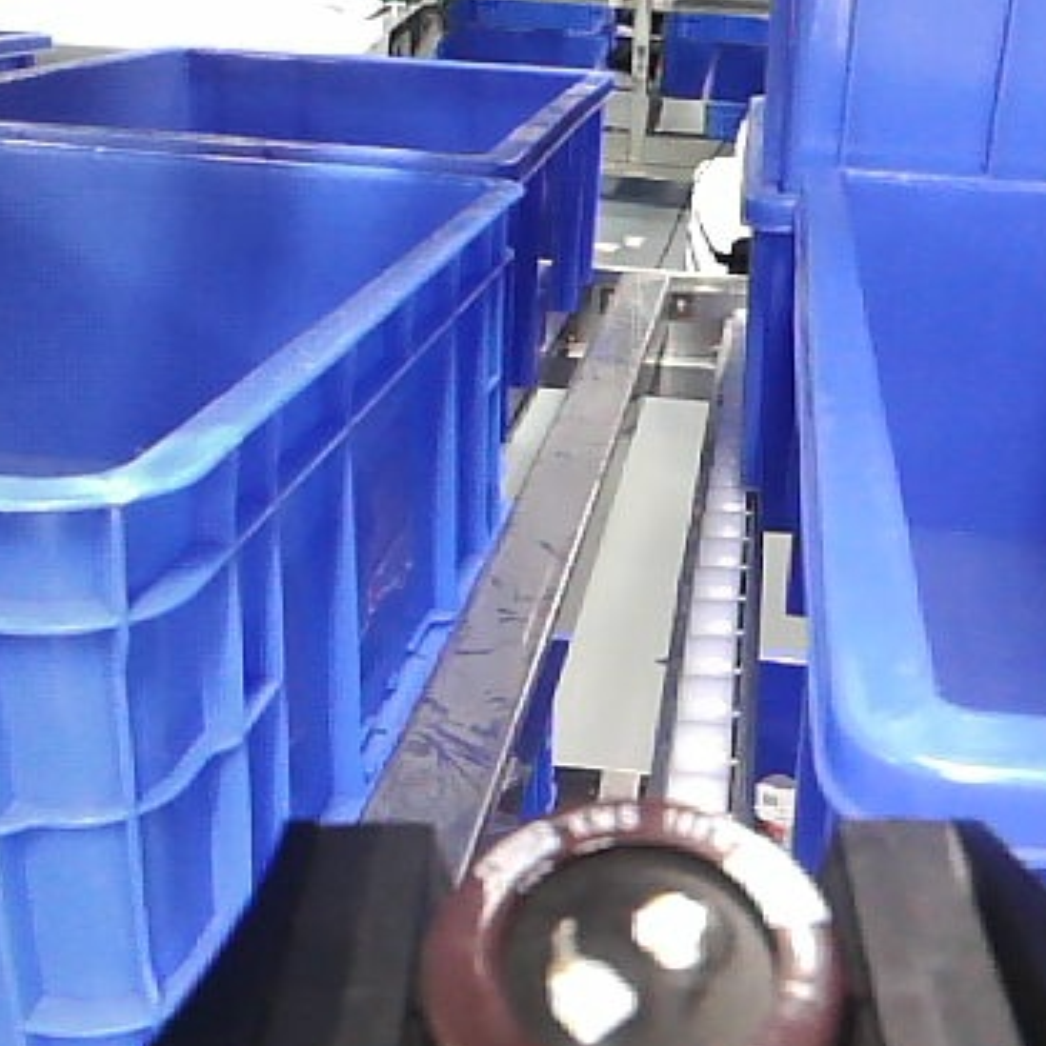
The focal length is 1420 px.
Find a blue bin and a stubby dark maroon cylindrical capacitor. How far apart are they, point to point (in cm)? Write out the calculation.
Blue bin: at (107, 444), depth ≈ 69.9 cm
Stubby dark maroon cylindrical capacitor: at (627, 970), depth ≈ 9.1 cm
Offset in the image plane ≈ 26.7 cm
Depth offset = 69.9 - 9.1 = 60.8 cm
Distance = sqrt(offset in the image plane^2 + depth offset^2) = sqrt(26.7^2 + 60.8^2) = 66.4 cm
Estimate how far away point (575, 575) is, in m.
0.621
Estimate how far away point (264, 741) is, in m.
0.367
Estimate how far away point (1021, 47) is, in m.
0.626
